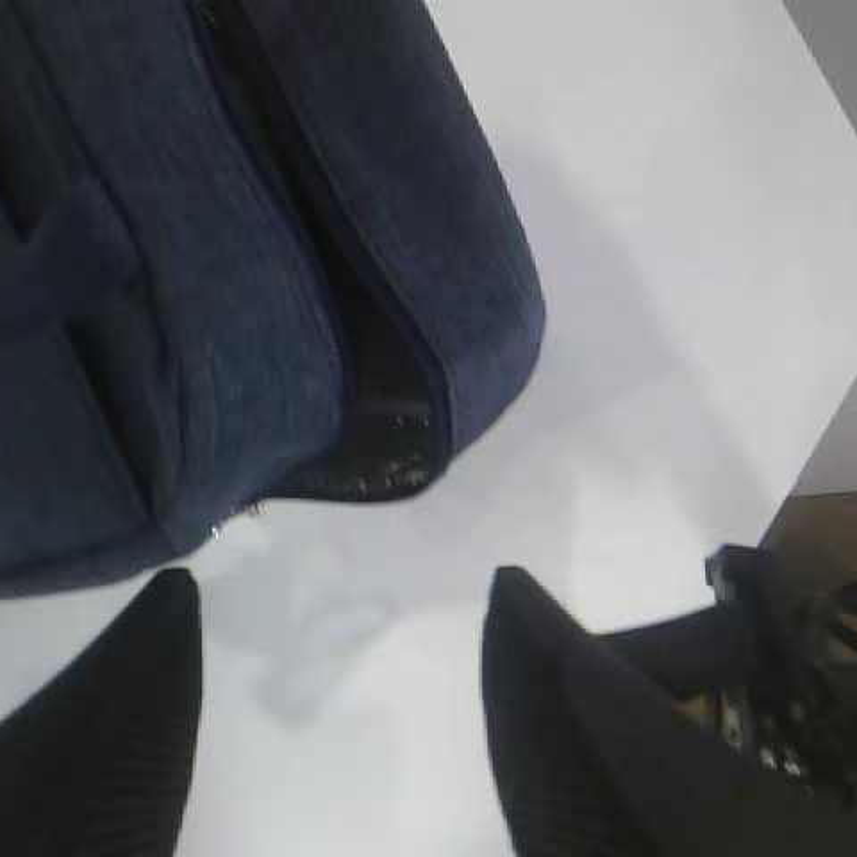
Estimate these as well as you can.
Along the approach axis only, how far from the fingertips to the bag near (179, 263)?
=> Approx. 7.9 centimetres.
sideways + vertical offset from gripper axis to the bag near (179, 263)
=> It needs 3.4 centimetres left and 3.7 centimetres up.
